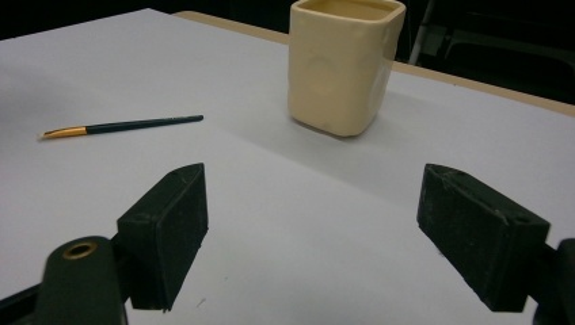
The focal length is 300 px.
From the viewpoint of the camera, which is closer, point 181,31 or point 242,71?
point 242,71

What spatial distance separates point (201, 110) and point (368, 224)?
21.3 cm

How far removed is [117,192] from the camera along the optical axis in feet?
0.746

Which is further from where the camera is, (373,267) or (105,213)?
(105,213)

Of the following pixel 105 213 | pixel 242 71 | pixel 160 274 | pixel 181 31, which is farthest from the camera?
pixel 181 31

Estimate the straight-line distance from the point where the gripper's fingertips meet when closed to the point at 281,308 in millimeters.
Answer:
95

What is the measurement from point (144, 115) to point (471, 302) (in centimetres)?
32.2

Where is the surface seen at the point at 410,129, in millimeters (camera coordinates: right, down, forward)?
(129, -34, 307)

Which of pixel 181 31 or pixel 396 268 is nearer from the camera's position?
pixel 396 268

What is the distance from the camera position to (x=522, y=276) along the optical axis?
65mm

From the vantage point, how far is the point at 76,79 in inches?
14.41

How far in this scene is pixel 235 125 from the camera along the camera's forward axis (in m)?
0.302

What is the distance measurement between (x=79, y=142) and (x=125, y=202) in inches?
3.93

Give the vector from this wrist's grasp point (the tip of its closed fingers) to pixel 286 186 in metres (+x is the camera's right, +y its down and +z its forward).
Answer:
(-0.009, 0.013, 0.127)

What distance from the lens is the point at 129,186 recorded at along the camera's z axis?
0.233 meters

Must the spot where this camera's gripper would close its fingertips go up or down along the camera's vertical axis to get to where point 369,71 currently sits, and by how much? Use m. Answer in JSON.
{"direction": "up", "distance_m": 0.080}

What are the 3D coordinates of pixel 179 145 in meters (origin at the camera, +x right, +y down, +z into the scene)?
(-0.100, -0.015, 0.274)

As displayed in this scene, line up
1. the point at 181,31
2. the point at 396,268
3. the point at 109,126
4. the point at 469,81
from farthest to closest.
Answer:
the point at 181,31, the point at 469,81, the point at 109,126, the point at 396,268

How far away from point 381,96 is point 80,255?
0.928 ft

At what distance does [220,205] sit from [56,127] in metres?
0.200

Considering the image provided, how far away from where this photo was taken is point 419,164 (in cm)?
26.6

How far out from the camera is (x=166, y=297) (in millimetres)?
68

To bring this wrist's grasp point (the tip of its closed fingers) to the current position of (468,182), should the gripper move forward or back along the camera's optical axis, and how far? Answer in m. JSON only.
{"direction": "back", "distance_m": 0.032}

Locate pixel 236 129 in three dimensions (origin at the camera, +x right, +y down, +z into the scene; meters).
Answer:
(-0.051, -0.033, 0.297)

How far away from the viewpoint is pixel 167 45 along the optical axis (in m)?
0.460

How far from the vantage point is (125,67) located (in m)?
0.396

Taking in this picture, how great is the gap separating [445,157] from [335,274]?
16.6cm
